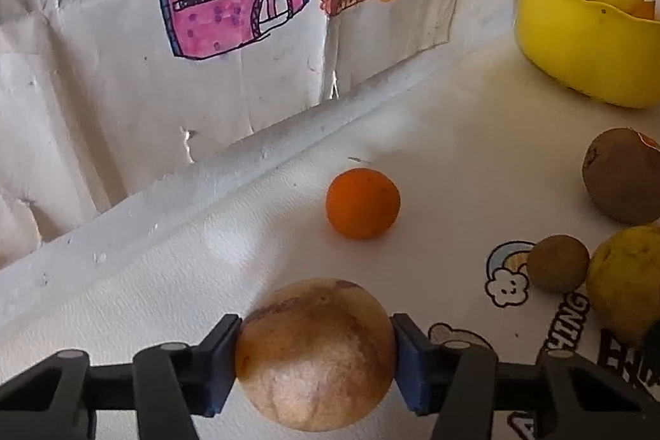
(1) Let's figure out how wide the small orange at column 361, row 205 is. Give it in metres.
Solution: Roughly 0.034 m.
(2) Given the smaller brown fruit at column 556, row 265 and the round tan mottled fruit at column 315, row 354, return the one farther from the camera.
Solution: the smaller brown fruit
